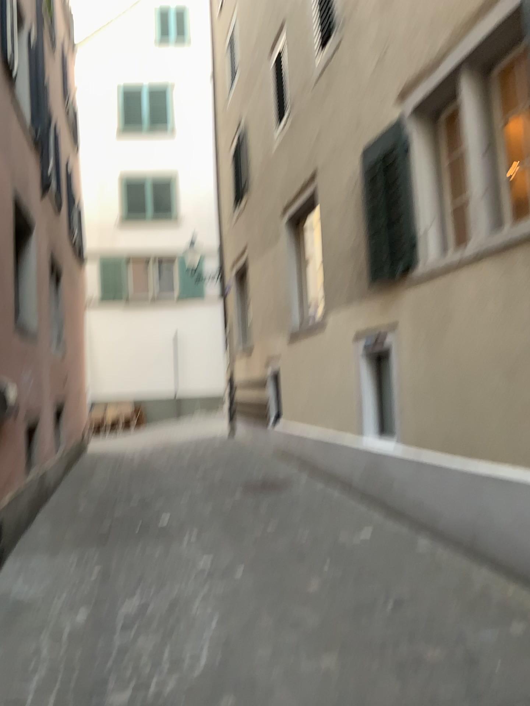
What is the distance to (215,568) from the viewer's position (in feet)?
14.5

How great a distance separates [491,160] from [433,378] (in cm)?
178

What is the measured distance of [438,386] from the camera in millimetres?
4922

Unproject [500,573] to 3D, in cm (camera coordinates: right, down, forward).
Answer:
(159, 152, 403)

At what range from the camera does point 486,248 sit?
430 cm

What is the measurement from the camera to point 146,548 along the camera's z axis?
4.95m

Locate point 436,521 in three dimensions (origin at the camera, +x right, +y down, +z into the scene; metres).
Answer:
(1.40, 1.41, 4.89)

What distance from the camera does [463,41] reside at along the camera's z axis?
4.32 m

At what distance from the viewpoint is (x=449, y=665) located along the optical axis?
9.47 ft

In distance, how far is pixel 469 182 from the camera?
4.59 meters

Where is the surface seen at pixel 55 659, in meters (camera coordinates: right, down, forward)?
(-1.12, 1.64, 3.15)

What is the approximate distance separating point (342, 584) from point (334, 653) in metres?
0.92

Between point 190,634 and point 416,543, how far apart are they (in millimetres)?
2138

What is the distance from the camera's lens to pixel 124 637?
3383mm

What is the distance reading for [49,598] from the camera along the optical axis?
396 centimetres
